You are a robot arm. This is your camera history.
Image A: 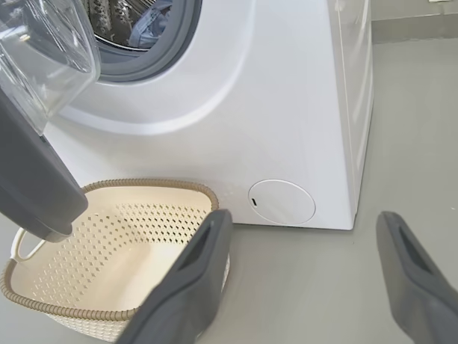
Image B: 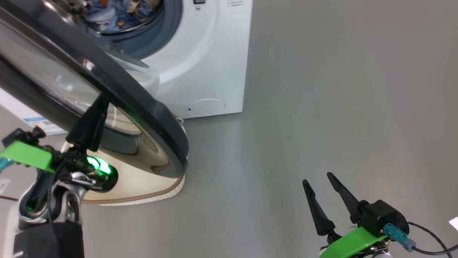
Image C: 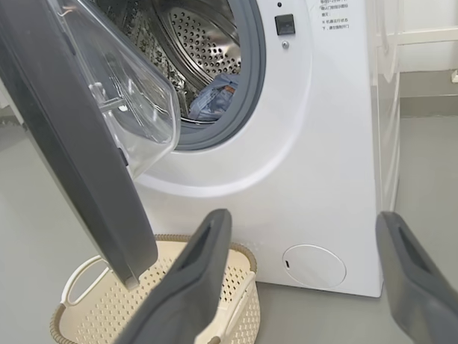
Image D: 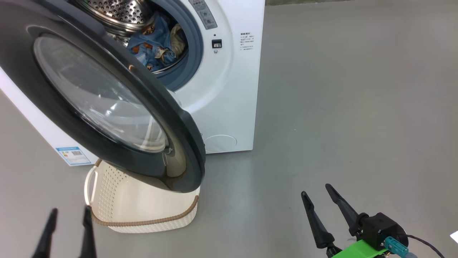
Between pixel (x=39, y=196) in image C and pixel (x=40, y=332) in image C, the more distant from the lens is pixel (x=39, y=196) in image C.
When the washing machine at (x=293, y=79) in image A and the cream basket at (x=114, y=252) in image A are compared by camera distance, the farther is the cream basket.
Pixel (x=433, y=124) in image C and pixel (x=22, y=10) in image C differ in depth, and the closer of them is pixel (x=22, y=10) in image C.
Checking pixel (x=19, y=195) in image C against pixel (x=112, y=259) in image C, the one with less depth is pixel (x=112, y=259) in image C.
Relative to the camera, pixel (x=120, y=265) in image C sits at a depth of 28.3 centimetres.
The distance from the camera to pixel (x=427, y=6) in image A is 91.5 centimetres.
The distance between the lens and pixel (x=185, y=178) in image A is 57.5 centimetres.
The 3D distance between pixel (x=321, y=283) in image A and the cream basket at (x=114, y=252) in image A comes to 36.5 centimetres.
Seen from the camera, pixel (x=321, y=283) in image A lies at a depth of 48.9 centimetres.
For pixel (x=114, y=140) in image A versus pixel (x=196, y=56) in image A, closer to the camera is pixel (x=196, y=56) in image A.
